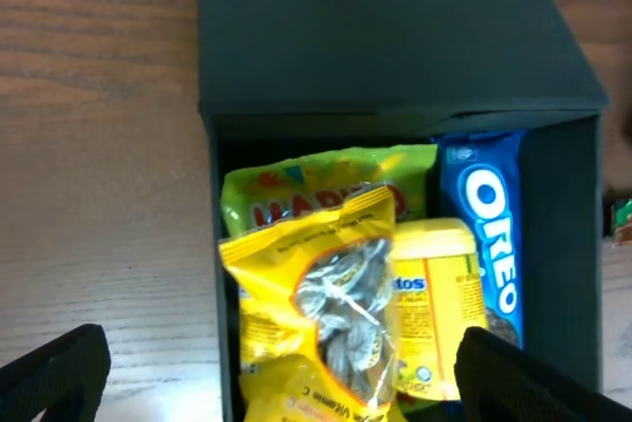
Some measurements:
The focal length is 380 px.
- To push the green packet at column 294, row 194 toward the blue Oreo pack at column 486, row 251, should I put my hand on the right or left side of the green packet at column 294, row 194, as seen from the camera?
- left
- From the camera's view, which way would the blue Oreo pack at column 486, row 251 have to be slid to move it toward the gripper, left or right?
- left
